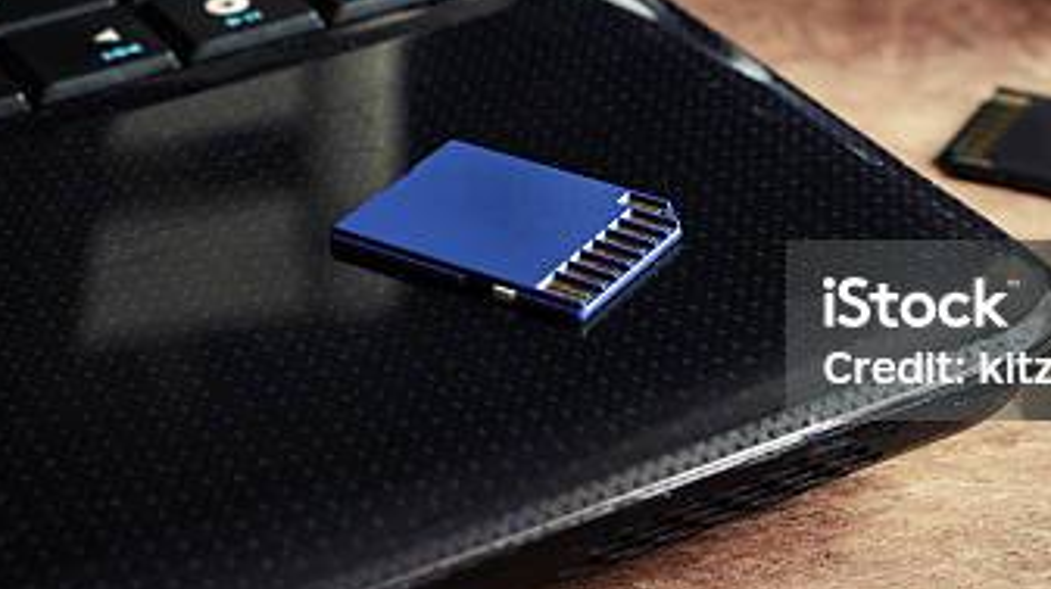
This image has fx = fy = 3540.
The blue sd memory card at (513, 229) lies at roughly 40.6 centimetres from the camera.
